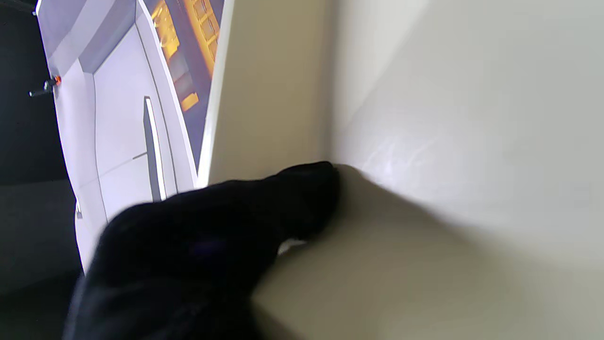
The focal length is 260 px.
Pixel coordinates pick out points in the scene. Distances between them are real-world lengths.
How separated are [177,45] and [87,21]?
0.352 metres

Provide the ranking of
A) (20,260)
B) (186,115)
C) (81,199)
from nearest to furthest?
1. (186,115)
2. (81,199)
3. (20,260)

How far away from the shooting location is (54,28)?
2.552 feet

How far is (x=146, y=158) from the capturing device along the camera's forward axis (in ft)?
2.018

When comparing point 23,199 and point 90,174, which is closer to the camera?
point 90,174

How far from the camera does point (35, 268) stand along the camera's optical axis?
3.785 feet

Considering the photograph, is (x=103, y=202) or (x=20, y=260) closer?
(x=103, y=202)

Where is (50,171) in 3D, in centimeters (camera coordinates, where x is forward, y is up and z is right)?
(130.3, 1.7, -123.5)

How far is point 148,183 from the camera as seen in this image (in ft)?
1.983

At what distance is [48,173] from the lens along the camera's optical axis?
1.295 m

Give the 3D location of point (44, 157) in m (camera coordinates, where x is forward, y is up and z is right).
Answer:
(1.302, 0.090, -1.269)

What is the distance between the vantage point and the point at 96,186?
69.2 centimetres

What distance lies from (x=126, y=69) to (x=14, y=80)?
4.334ft

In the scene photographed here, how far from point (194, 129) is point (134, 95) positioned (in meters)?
0.225

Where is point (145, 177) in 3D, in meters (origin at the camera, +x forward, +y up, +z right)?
(0.611, -0.005, -0.348)

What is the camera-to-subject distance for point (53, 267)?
3.899 feet

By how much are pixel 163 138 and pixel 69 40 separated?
0.501m

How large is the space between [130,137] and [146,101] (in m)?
0.102

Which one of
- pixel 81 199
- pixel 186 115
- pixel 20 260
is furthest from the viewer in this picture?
pixel 20 260

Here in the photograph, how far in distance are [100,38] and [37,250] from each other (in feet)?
3.595

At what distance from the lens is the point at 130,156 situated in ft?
2.106

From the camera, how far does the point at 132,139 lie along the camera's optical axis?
0.643m

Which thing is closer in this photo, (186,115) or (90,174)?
(186,115)
